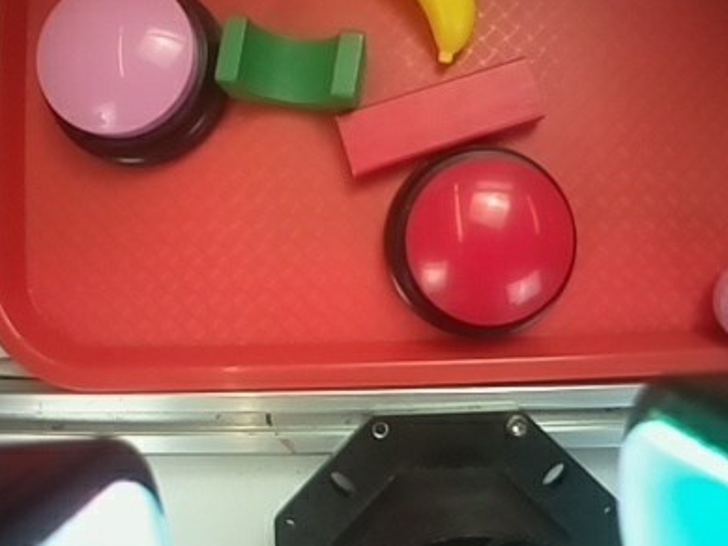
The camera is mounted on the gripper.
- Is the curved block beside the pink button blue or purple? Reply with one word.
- Green
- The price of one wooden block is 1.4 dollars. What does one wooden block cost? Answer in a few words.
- 1.4 dollars
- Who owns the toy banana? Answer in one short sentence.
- I can't tell from the photo who owns it.
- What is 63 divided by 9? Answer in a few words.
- It is 7
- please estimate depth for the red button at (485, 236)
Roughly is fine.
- 25 cm
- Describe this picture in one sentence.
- Round push buttons, toy blocks and a yellow toy banana sit on a tray, with dark gripper parts at the bottom of the view.
